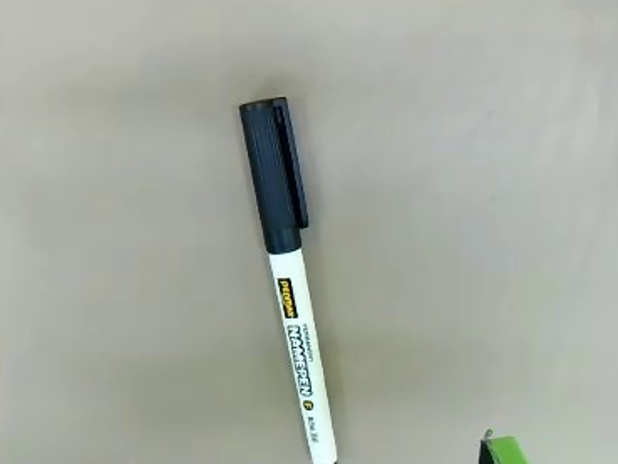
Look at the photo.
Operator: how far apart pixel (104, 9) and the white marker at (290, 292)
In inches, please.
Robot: 4.6 in
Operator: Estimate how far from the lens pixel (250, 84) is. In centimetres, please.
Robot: 19.8 cm
